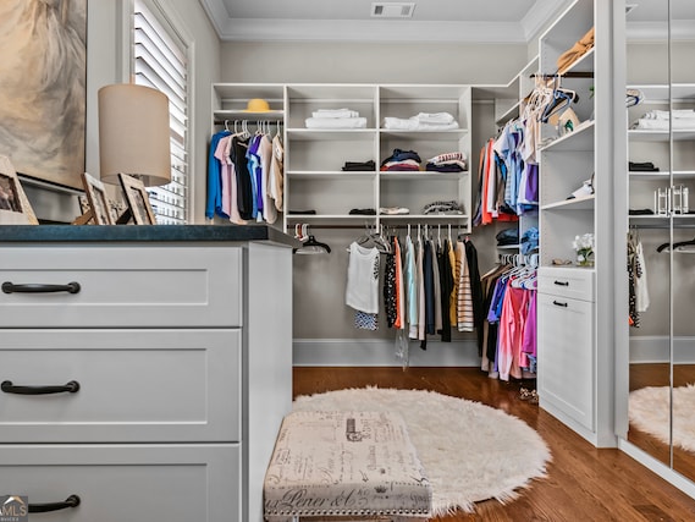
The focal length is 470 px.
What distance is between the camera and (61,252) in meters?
0.83

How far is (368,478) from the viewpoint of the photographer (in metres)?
1.00

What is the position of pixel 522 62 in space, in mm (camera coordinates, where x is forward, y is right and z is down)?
(4140, 1530, -1735)

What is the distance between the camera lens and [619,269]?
231 centimetres

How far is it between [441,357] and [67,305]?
11.8 feet

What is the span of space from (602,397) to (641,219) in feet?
2.89

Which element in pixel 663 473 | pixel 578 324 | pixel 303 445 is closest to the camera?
pixel 303 445

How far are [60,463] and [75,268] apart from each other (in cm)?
35

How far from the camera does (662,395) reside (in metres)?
2.03

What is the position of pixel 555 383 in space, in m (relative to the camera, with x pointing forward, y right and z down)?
(2.74, 1.20, 0.71)

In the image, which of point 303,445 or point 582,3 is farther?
point 582,3

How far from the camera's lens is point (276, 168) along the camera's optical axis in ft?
12.2

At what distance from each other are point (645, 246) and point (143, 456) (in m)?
2.18

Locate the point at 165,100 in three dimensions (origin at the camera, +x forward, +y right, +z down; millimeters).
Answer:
(1587, -619, -544)

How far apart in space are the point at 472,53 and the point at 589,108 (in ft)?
5.60

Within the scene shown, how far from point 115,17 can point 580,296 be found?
2600 mm

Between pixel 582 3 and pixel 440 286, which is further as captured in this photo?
pixel 440 286

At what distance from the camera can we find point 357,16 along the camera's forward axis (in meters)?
3.93

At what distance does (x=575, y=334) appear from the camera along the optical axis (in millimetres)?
2514

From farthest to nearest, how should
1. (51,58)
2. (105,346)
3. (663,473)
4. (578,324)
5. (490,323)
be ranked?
1. (490,323)
2. (578,324)
3. (663,473)
4. (51,58)
5. (105,346)

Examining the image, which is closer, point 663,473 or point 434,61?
point 663,473

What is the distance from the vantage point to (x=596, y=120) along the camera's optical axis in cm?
239

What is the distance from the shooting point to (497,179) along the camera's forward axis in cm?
367
